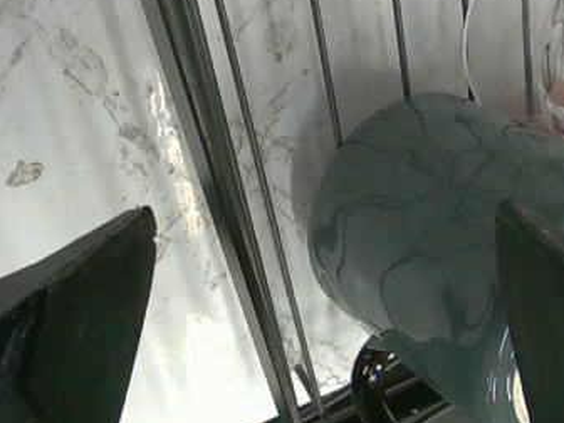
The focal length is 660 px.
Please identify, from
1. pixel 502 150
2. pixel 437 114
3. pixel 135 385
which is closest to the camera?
pixel 502 150

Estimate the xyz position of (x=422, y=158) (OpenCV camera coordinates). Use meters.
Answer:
(0.044, -0.017, 0.204)

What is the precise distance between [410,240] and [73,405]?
0.362 ft

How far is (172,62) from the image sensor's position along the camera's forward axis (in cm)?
21.0

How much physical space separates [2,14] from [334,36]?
109 millimetres

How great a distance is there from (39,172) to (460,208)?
0.127 m

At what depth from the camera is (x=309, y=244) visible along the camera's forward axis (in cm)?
24.3

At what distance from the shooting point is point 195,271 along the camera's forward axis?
0.814 ft

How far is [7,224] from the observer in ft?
0.689

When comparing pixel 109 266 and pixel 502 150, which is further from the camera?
pixel 502 150

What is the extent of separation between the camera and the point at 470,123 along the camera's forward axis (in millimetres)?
207

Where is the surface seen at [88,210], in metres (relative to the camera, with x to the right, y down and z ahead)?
(-0.062, -0.001, 0.219)

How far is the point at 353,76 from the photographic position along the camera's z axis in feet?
0.793

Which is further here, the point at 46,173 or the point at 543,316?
the point at 46,173

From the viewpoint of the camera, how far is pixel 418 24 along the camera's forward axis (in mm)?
245

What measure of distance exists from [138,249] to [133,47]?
0.284ft

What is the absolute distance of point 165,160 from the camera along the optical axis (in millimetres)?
224

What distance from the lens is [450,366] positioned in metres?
0.175

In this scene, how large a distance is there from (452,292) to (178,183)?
4.05 inches

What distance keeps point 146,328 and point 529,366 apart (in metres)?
0.158

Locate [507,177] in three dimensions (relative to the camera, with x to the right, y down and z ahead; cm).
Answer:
(6.4, -1.0, 18.1)

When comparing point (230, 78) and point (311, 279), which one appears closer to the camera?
point (230, 78)

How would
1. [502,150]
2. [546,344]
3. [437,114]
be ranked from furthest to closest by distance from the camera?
[437,114]
[502,150]
[546,344]
